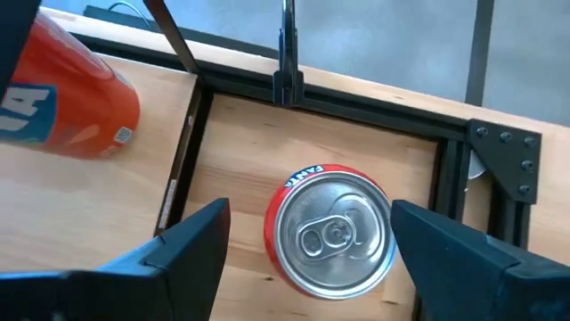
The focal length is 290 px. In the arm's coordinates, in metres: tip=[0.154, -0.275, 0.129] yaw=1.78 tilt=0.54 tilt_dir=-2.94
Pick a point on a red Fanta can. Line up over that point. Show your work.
Red Fanta can: pixel (69, 111)
Spot straight below the gripper: (302, 213)
Gap right in the image ~ -0.121 m
Gap up in the image ~ 0.049 m
Image right, in the arm's axes = (cos(yaw), sin(yaw)) = (cos(1.78), sin(1.78)) = (-0.208, 0.978)
Image up, in the arm's axes = (-sin(yaw), cos(yaw)) = (-0.978, -0.208)
Move = gap right * image right + gap up * image up = -0.121 * (-0.208, 0.978) + 0.049 * (-0.978, -0.208) = (-0.023, -0.129) m
Goal = tip + move = (0.154, -0.275) + (-0.023, -0.129) = (0.131, -0.404) m
Distance to move = sqrt((-0.023)**2 + (-0.129)**2) = 0.131 m
Lined up to begin with (within 0.02 m)? 0.131 >= 0.02, so no
